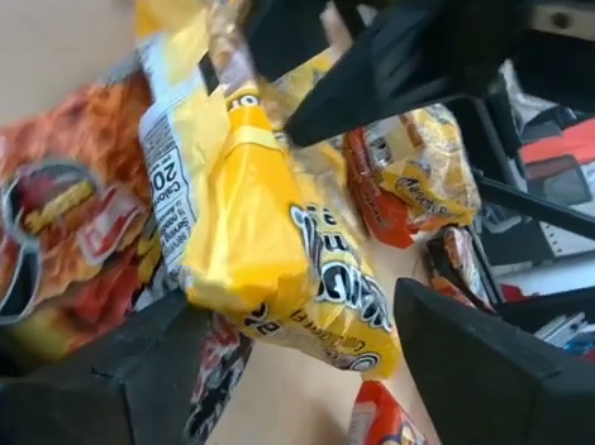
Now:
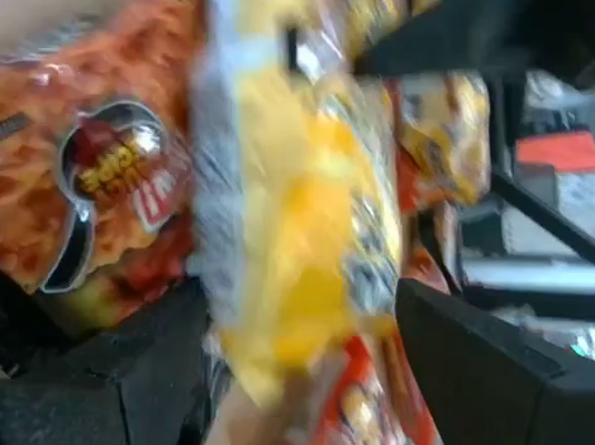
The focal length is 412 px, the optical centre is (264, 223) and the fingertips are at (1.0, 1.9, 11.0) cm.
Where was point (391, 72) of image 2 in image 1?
[314, 140]
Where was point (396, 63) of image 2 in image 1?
[316, 130]
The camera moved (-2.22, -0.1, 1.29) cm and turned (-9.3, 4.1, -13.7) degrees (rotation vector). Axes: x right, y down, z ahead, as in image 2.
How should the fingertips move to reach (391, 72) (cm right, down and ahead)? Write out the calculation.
In image 1: (314, 140)
Lens distortion: small
With the camera's turn undone = (314, 140) rotated by (9.3, -4.1, 13.7) degrees = (313, 81)
Parallax in x = 313 − 391 = -78 px
Pixels from centre = 313 − 264 = 49 px
Depth = (focal length × move right − pixels from centre × move ahead) / parallax = (412 × (-2.22) − 49 × 1.29) / (-78) = (-914.64 − 63.21) / (-78) = -977.85 / (-78) = 12.5 cm
Right of the camera = (x − centre x) × depth / focal length = (391 − 264) × 12.5 / 412 = 3.9 cm
Down from the camera = (y − centre y) × depth / focal length = (72 − 223) × 12.5 / 412 = -4.6 cm
From the fingertips = (right, down, depth) − fingertips = (3.9, -4.6, 12.5) − (1.0, 1.9, 11.0) = (2.9, -6.5, 1.5) cm
If I closed now, would that point be between the fingertips? no
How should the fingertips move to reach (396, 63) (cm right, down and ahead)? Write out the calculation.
In image 1: (316, 130)
Lens distortion: small
With the camera's turn undone = (316, 130) rotated by (9.3, -4.1, 13.7) degrees = (318, 71)
Parallax in x = 318 − 396 = -78 px
Pixels from centre = 318 − 264 = 54 px
Depth = (focal length × move right − pixels from centre × move ahead) / parallax = (412 × (-2.22) − 54 × 1.29) / (-78) = (-914.64 − 69.66) / (-78) = -984.3 / (-78) = 12.6 cm
Right of the camera = (x − centre x) × depth / focal length = (396 − 264) × 12.6 / 412 = 4.0 cm
Down from the camera = (y − centre y) × depth / focal length = (63 − 223) × 12.6 / 412 = -4.9 cm
From the fingertips = (right, down, depth) − fingertips = (4.0, -4.9, 12.6) − (1.0, 1.9, 11.0) = (3.0, -6.8, 1.6) cm
If I closed now, would that point be between the fingertips? no
